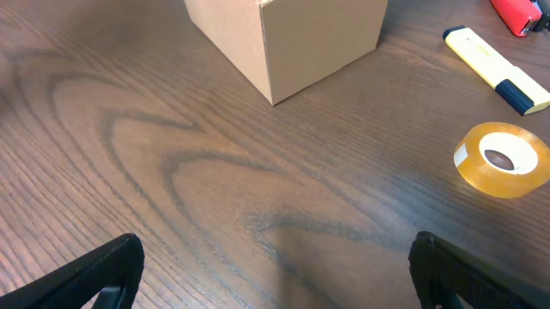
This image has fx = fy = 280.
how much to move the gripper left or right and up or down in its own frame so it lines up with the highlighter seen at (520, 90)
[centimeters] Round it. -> right by 21 cm, then up by 2 cm
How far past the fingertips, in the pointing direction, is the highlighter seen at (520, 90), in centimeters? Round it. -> 16 cm
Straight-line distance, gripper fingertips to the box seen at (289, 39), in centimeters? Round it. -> 17 cm
